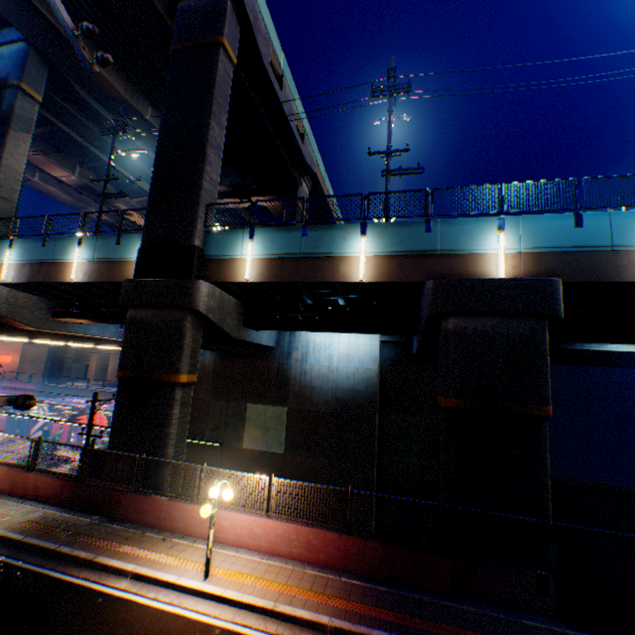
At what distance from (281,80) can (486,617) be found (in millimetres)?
29092

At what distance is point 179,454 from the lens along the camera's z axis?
13727 mm

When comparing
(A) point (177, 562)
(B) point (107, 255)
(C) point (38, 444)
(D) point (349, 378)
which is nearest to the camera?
(A) point (177, 562)

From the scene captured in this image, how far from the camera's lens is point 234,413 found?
22.6m

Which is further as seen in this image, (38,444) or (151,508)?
(38,444)

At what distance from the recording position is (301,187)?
3145 centimetres

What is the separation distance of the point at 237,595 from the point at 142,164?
34.0 meters

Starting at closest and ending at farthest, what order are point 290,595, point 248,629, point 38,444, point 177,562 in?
point 248,629, point 290,595, point 177,562, point 38,444

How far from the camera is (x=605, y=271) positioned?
35.8 feet

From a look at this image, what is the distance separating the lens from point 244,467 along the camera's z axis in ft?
71.5

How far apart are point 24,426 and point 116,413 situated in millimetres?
42202

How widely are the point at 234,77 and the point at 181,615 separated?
2521 cm

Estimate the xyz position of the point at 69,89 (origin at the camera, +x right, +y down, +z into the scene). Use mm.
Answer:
(-17531, -16126, 22484)

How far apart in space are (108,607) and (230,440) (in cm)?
1491

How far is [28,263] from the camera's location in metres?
17.7

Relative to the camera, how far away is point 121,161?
29.1m

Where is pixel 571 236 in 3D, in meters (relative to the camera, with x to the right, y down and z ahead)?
(9.06, -2.88, 11.30)

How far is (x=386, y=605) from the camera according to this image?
7.98m

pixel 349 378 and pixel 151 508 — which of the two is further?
pixel 349 378

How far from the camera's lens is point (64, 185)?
36281 millimetres

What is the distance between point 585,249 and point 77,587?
1840 centimetres

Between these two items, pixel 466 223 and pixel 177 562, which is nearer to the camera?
pixel 177 562

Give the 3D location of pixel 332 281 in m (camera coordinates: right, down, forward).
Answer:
(0.64, -1.51, 13.20)
